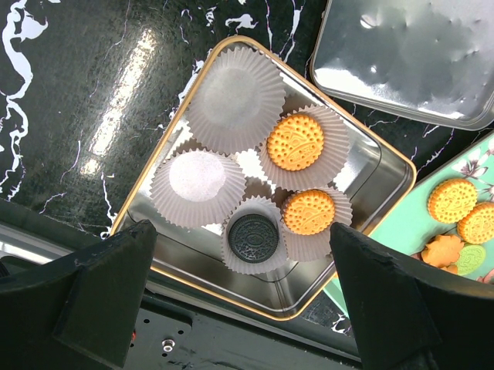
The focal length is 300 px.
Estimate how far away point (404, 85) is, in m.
0.259
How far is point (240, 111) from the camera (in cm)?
24.5
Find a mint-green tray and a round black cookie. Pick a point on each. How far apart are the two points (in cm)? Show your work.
Mint-green tray: at (409, 227), depth ≈ 31.9 cm
Round black cookie: at (252, 235), depth ≈ 27.9 cm
Difference in the image plane ≈ 16.8 cm
Depth difference = 31.9 − 27.9 = 4.0 cm
Distance = √(difference in the image plane² + depth difference²) = √(16.8² + 4.0²) = 17.3 cm
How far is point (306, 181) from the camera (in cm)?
25.9
